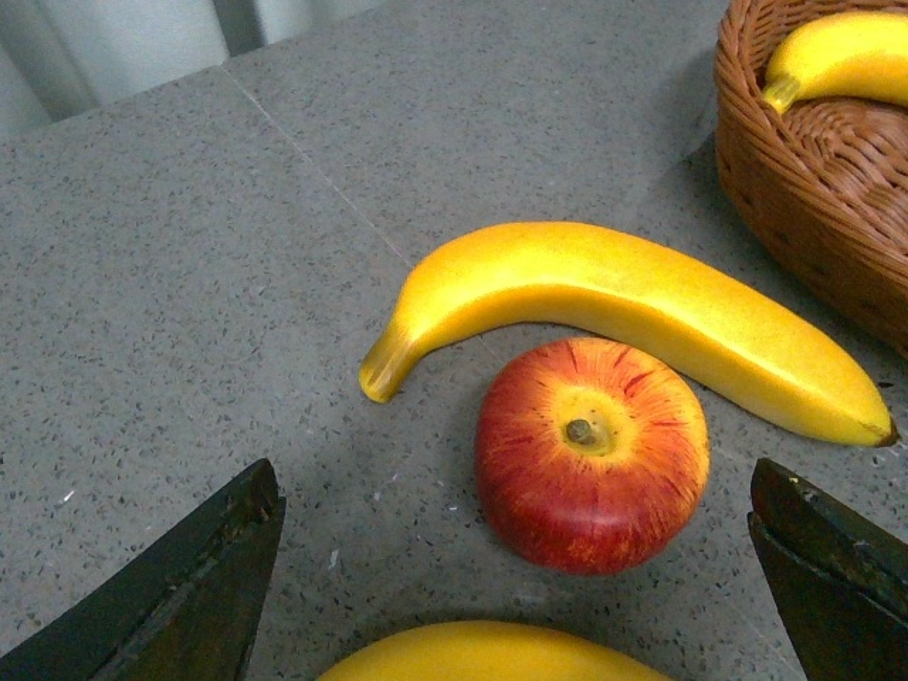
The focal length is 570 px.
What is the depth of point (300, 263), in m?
0.26
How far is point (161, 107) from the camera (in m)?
0.31
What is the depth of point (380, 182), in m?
0.28
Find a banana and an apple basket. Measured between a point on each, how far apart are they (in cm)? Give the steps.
Banana: at (600, 280), depth ≈ 21.5 cm
Apple basket: at (815, 176), depth ≈ 20.8 cm
Offset in the image plane ≈ 8.7 cm
Depth offset = 21.5 - 20.8 = 0.7 cm
Distance = √(offset in the image plane² + depth offset²) = √(8.7² + 0.7²) = 8.7 cm
